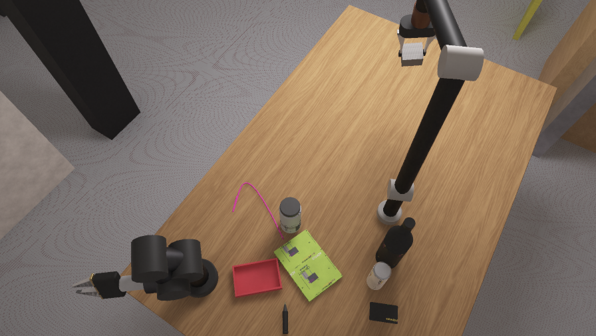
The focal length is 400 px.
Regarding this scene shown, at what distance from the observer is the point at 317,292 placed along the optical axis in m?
1.230

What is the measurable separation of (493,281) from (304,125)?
1.353 metres

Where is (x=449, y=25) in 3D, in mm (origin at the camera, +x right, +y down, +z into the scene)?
(318, -297, 827)

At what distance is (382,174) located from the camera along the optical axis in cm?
145.5

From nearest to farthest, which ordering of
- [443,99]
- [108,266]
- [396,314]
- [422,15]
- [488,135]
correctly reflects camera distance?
[443,99] → [422,15] → [396,314] → [488,135] → [108,266]

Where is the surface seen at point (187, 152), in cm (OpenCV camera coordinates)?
(-68.9, -9.7, 246.4)

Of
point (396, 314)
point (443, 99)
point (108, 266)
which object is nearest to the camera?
point (443, 99)

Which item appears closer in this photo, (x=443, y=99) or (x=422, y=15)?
(x=443, y=99)

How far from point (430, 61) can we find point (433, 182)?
1.985 feet

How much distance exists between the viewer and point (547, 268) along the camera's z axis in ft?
6.913

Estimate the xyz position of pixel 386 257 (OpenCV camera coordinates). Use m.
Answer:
(0.268, 0.272, 1.204)

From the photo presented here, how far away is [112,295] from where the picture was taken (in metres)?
1.093

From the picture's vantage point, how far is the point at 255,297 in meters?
1.235

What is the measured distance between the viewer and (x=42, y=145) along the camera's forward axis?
2.127 metres

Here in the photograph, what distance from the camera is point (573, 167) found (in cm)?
241.7

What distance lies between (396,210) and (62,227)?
6.214ft

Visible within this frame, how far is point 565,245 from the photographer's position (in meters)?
2.170

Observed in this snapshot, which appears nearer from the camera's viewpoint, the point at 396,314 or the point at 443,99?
the point at 443,99

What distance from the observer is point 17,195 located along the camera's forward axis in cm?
213.5

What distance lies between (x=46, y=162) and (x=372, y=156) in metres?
1.820

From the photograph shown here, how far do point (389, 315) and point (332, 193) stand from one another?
440mm

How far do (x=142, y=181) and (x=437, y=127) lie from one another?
1.922 meters
